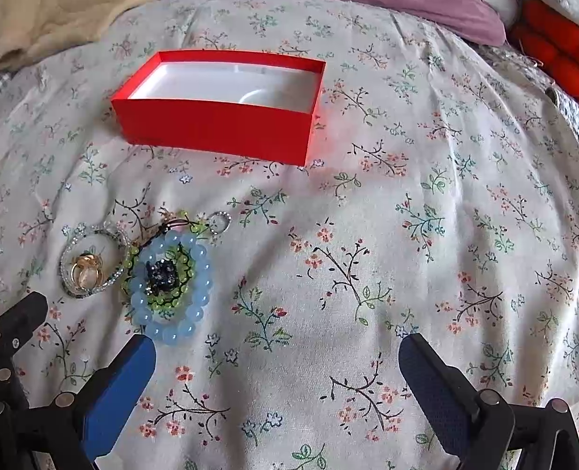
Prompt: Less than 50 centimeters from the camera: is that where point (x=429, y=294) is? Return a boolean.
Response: True

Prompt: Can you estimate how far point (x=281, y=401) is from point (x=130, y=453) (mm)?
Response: 106

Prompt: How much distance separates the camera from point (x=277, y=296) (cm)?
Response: 18.2

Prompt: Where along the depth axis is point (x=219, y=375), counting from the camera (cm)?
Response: 15.8

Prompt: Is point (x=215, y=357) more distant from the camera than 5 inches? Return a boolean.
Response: True

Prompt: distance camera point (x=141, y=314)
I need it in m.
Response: 0.165

